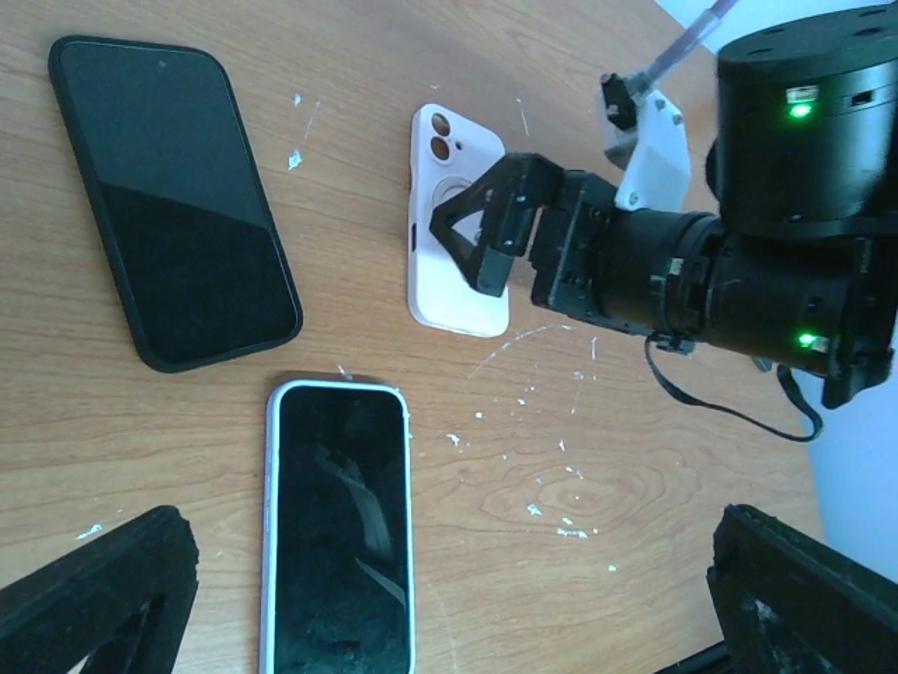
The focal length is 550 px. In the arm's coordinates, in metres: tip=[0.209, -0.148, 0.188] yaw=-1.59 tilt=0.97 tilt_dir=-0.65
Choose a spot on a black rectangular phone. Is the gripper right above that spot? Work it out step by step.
Black rectangular phone: at (173, 197)
Going straight down, the gripper lands at: (173, 520)
Offset right in the image ≈ -0.023 m
Offset up in the image ≈ 0.138 m
Image right, in the arm's axes = (cos(yaw), sin(yaw)) = (cos(-1.59), sin(-1.59)) = (-0.019, -1.000)
Image up, in the arm's axes = (-sin(yaw), cos(yaw)) = (1.000, -0.019)
Move = offset right × image right + offset up × image up = -0.023 × (-0.019, -1.000) + 0.138 × (1.000, -0.019) = (0.138, 0.020) m
New position = tip + move = (0.209, -0.148) + (0.138, 0.020) = (0.347, -0.128) m
Length of the move = √(0.138² + 0.020²) = 0.139 m
Lined up (within 0.02 m)? 0.139 ≥ 0.02, so no
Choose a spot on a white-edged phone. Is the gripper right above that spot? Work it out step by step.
White-edged phone: at (340, 527)
Going straight down, the gripper lands at: (173, 520)
Offset right in the image ≈ 0.072 m
Offset up in the image ≈ -0.004 m
Image right, in the arm's axes = (cos(yaw), sin(yaw)) = (cos(-1.59), sin(-1.59)) = (-0.019, -1.000)
Image up, in the arm's axes = (-sin(yaw), cos(yaw)) = (1.000, -0.019)
Move = offset right × image right + offset up × image up = 0.072 × (-0.019, -1.000) + (-0.004) × (1.000, -0.019) = (-0.005, -0.072) m
New position = tip + move = (0.209, -0.148) + (-0.005, -0.072) = (0.204, -0.220) m
Length of the move = √((-0.005)² + (-0.072)²) = 0.072 m
Lined up (within 0.02 m)? 0.072 ≥ 0.02, so no
